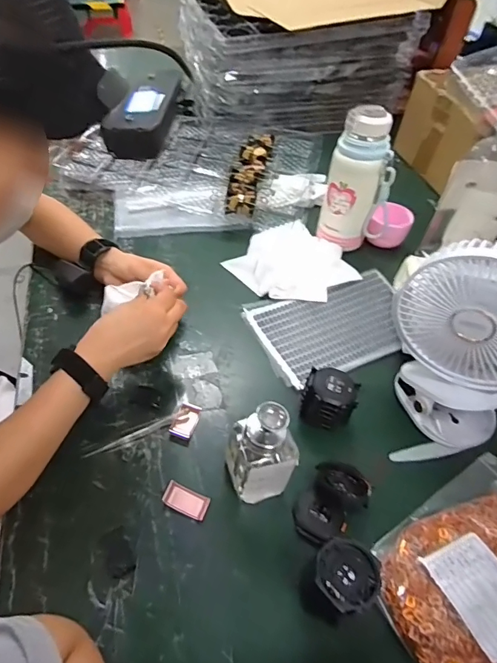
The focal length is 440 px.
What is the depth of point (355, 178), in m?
0.598
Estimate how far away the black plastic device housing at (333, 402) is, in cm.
48.5
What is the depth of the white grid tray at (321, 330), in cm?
58.7
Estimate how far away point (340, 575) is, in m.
0.336
